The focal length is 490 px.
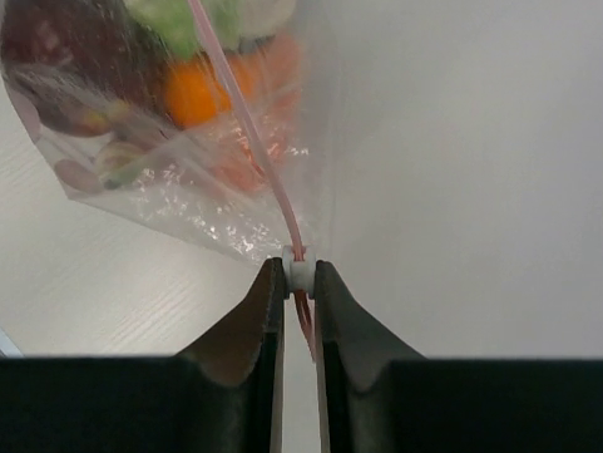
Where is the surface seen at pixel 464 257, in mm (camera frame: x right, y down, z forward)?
(140, 27, 421)

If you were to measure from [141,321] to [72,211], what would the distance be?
0.322ft

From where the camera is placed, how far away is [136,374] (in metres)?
0.03

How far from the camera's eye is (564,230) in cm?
43.7

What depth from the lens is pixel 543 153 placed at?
0.43 m

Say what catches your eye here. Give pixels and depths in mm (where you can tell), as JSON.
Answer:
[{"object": "white slider", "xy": [298, 271], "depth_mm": 139}, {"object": "zipper", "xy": [214, 37]}]

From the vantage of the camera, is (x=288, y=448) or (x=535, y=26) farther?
(x=535, y=26)

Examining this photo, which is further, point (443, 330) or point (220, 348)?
point (443, 330)

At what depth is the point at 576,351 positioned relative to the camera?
1.437 feet

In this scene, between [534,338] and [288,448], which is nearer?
[288,448]

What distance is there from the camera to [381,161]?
409 millimetres

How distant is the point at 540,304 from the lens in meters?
0.43

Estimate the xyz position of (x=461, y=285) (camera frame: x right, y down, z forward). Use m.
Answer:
(0.137, 0.050, 0.420)

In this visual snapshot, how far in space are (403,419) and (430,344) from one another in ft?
1.31

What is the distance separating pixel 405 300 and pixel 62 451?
39.7cm

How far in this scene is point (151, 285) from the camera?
0.38 m

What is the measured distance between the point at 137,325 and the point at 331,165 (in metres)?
0.20

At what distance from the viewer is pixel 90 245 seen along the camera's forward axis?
1.220ft
